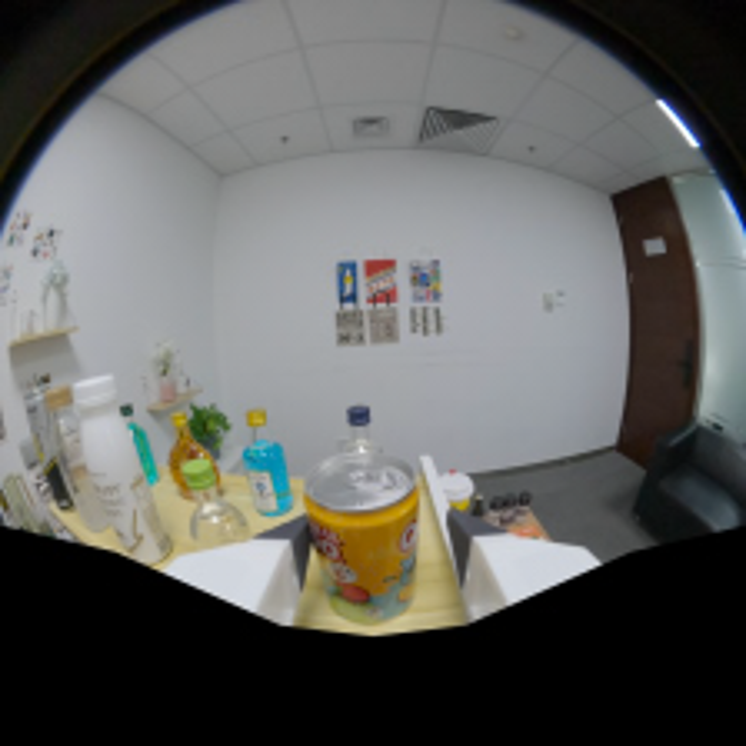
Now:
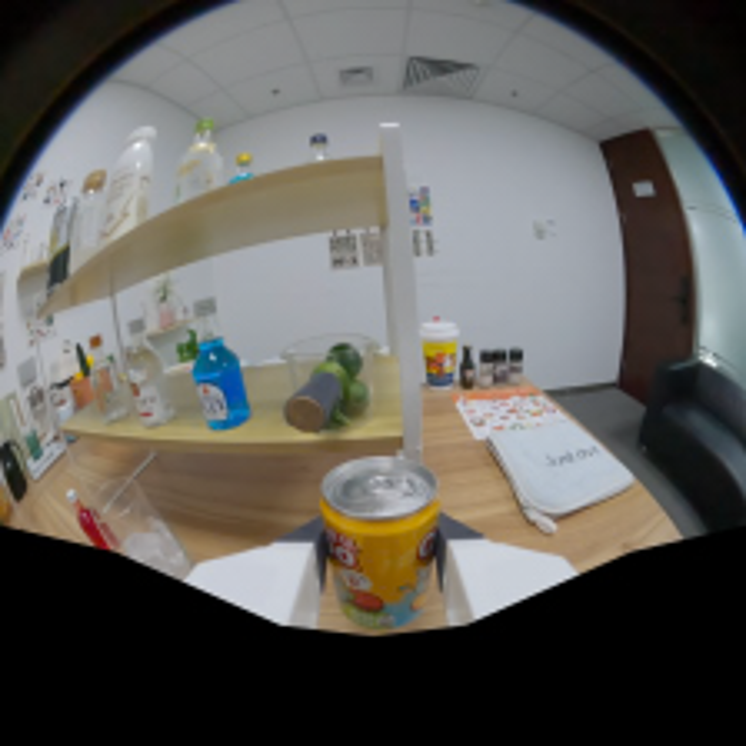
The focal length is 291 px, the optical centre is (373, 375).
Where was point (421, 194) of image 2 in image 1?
[431, 268]
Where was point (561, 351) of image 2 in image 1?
[562, 423]
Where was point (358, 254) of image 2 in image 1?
[364, 331]
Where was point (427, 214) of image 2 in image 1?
[437, 290]
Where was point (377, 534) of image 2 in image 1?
moved
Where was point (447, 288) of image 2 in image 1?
[454, 367]
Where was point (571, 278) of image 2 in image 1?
[576, 349]
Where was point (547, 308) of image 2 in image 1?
[552, 382]
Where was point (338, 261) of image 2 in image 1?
[344, 337]
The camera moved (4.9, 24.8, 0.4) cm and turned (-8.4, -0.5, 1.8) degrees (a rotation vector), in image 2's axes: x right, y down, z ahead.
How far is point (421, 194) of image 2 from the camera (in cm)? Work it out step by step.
Match in image 1: (431, 268)
Lens distortion: too large to triangulate
Depth ≈ 169.0 cm
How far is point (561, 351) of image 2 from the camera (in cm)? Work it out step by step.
Match in image 1: (562, 423)
Lens distortion: too large to triangulate
Depth ≈ 203.7 cm
